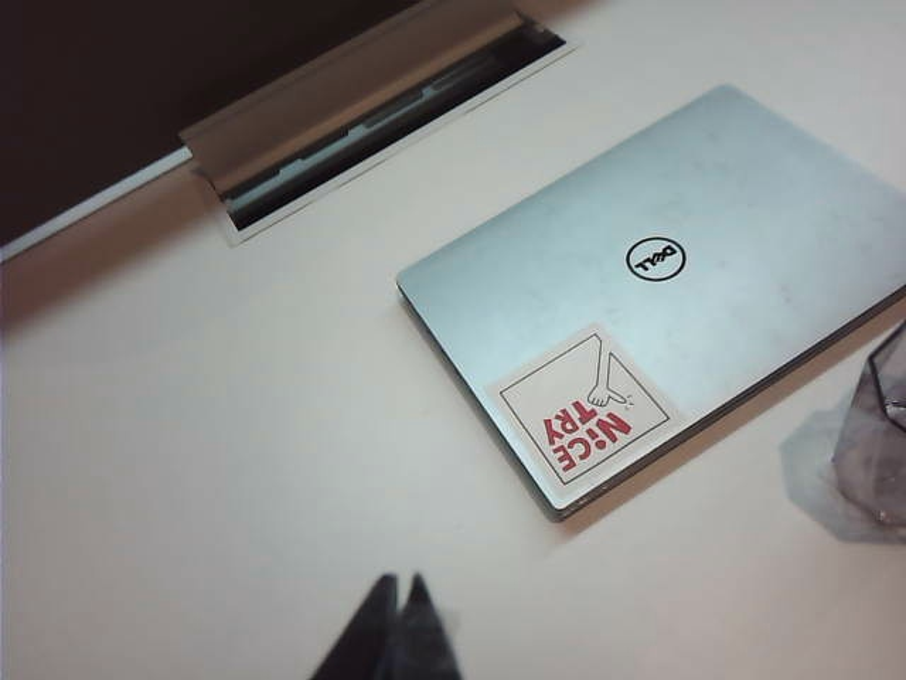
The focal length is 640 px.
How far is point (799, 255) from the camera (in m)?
0.436
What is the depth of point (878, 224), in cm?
43.7
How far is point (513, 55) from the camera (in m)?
0.661
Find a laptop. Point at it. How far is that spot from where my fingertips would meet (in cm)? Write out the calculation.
Where the fingertips would meet: at (402, 599), depth ≈ 9.5 cm
Laptop: at (666, 284), depth ≈ 44.4 cm
Ahead = object depth - fingertip depth = 44.4 - 9.5 = 34.9 cm
Right of the fingertips ≈ 14.8 cm
Down from the fingertips ≈ -7.8 cm
Distance = √(ahead² + right² + down²) = √(34.9² + 14.8² + (-7.8)²) = 38.7 cm
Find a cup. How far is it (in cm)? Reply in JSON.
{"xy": [871, 454], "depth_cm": 37.2}
